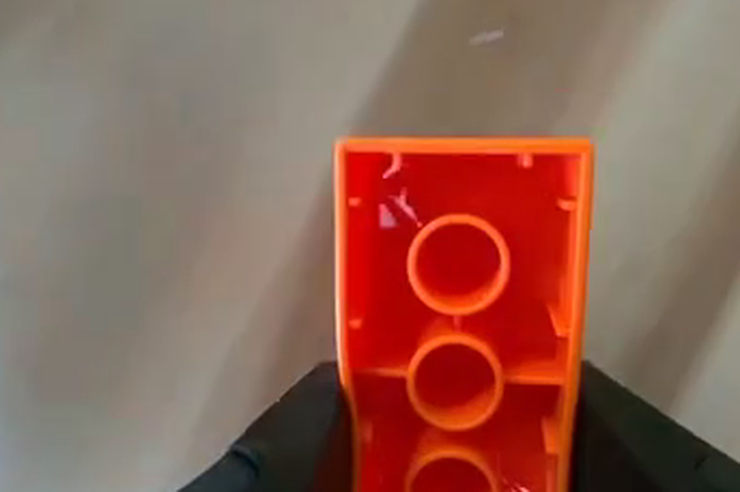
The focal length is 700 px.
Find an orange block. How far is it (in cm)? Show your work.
Pixel: (461, 209)
Opposite edges: (343, 375), (577, 375)
Size in the image = 577 - 343 = 234 px
Physical size ≈ 3.1 cm
Distance from the camera = focal length · physical size / size in the image = 700 · 3.1 / 234 = 9.3 cm
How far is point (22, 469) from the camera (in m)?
0.129
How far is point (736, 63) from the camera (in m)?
0.147
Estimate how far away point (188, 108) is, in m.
0.131
